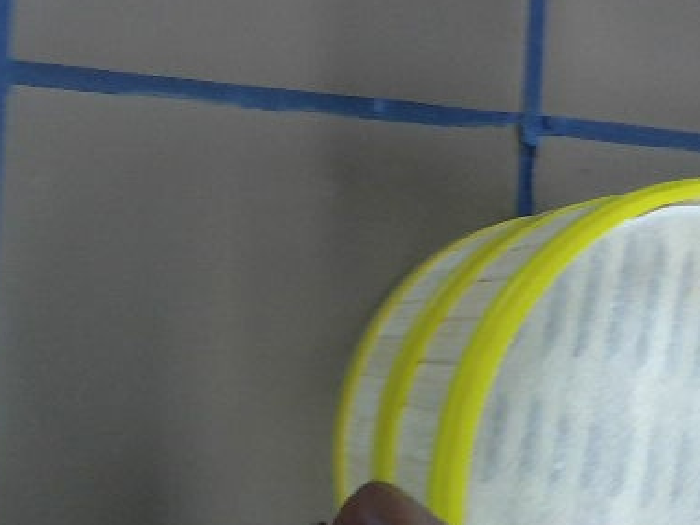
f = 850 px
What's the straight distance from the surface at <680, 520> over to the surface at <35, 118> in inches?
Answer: 12.2 inches
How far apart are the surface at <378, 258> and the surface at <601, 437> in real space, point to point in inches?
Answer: 5.1 inches
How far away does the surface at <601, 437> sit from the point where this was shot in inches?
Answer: 12.9 inches
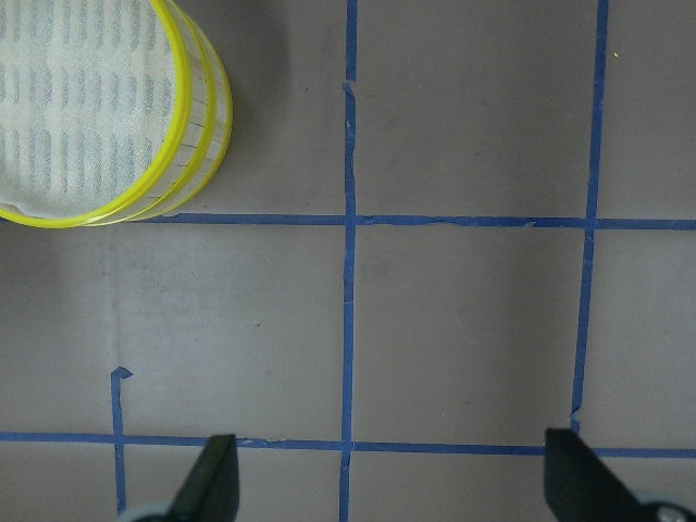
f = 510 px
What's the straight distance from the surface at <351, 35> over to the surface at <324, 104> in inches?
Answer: 2.7 inches
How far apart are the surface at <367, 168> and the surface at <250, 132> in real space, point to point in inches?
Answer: 4.7 inches
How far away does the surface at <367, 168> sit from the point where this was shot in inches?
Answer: 19.6 inches
